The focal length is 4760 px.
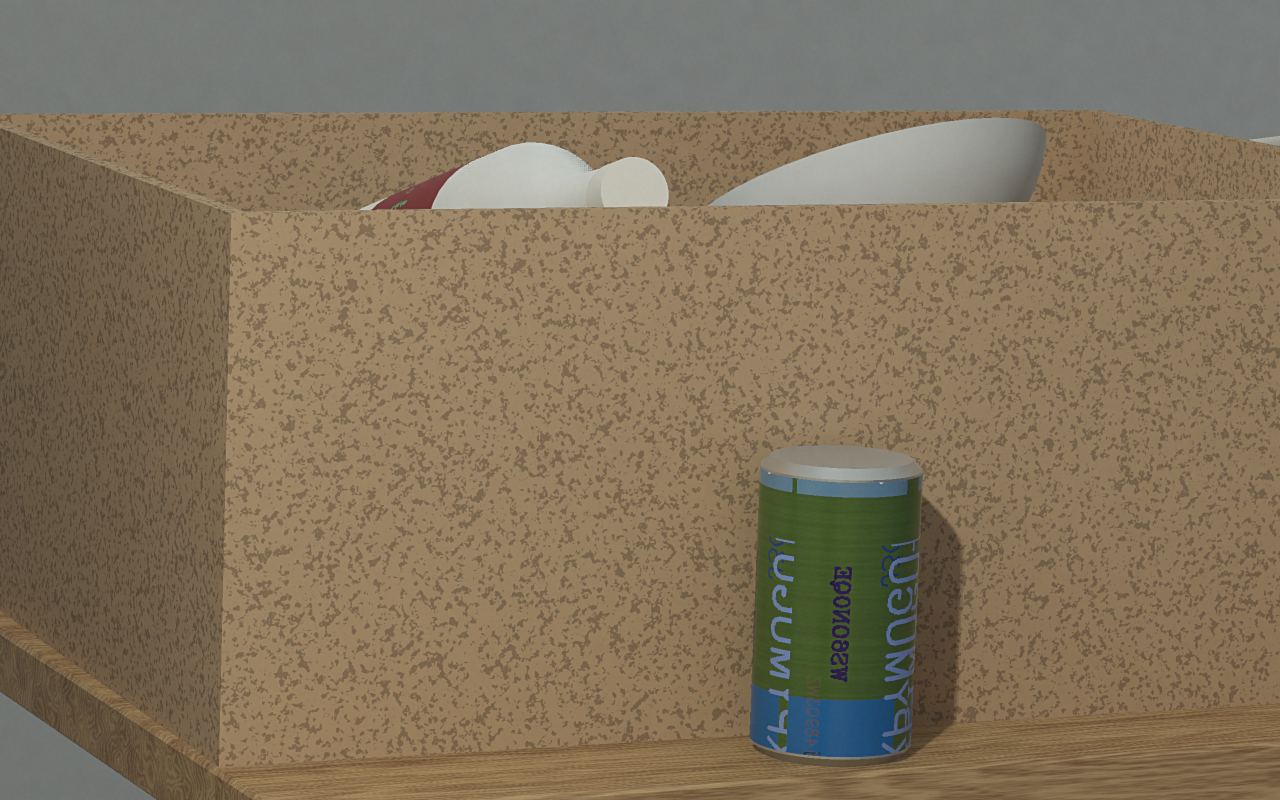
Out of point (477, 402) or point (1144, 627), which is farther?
point (1144, 627)

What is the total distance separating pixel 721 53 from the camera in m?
4.68

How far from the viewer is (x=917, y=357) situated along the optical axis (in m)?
1.97

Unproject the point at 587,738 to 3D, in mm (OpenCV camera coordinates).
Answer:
(-21, 138, 1941)

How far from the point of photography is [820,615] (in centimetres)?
190.5

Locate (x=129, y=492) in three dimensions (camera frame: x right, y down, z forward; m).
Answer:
(-0.213, 0.039, 1.981)

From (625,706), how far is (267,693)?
155 mm

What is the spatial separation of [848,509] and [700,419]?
8.0 centimetres

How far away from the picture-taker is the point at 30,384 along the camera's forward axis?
2114mm

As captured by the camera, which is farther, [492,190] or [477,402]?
[492,190]

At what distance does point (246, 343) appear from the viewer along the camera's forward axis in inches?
73.12

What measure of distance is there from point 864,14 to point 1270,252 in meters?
2.63

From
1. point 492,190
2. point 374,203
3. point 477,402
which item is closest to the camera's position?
point 477,402

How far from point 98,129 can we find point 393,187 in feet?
0.49

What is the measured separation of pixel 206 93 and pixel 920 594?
9.482ft

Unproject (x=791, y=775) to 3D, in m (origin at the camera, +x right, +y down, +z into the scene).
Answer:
(0.061, 0.150, 1.900)

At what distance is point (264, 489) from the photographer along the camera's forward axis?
1869mm

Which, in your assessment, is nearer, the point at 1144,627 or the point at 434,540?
the point at 434,540

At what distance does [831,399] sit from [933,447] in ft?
0.17

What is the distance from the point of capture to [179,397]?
1.91 meters

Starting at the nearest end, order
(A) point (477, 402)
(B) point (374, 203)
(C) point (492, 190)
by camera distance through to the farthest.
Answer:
(A) point (477, 402)
(C) point (492, 190)
(B) point (374, 203)

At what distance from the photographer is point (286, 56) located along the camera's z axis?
477.8cm

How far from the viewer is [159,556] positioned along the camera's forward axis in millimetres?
1945
